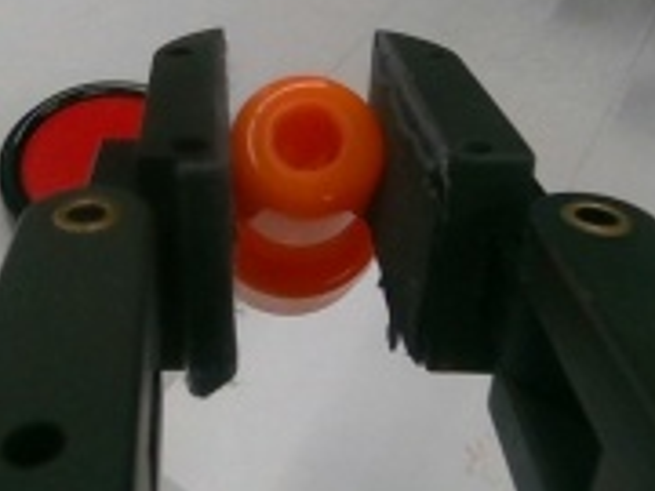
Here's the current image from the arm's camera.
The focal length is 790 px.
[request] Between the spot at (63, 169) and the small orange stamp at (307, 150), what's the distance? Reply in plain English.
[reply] The spot at (63, 169) and the small orange stamp at (307, 150) sit about 14.0 cm from each other.
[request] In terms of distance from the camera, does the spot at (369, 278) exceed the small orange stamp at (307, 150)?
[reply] yes
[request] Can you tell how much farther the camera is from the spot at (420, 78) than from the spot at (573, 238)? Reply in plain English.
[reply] Depth-wise, the spot at (420, 78) exceeds the spot at (573, 238) by 2.3 cm.
